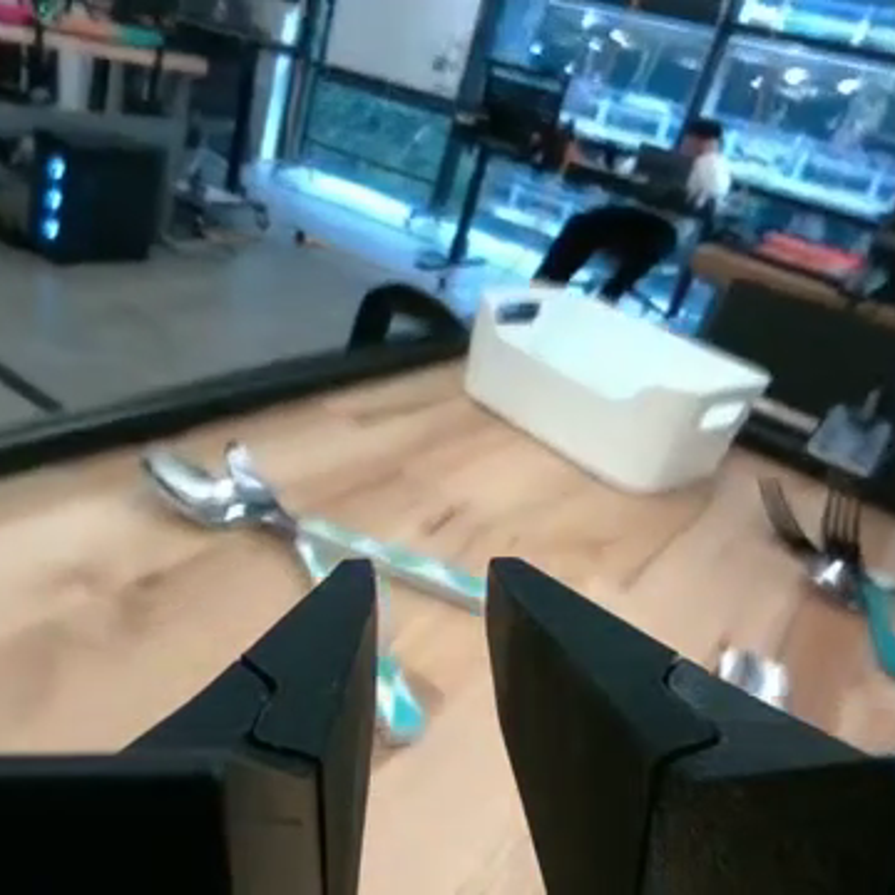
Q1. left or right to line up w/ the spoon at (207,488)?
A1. That's left.

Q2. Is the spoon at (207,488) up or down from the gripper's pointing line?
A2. Shift down.

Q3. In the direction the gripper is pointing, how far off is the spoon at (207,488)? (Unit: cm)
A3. Looks like 26.6 cm.

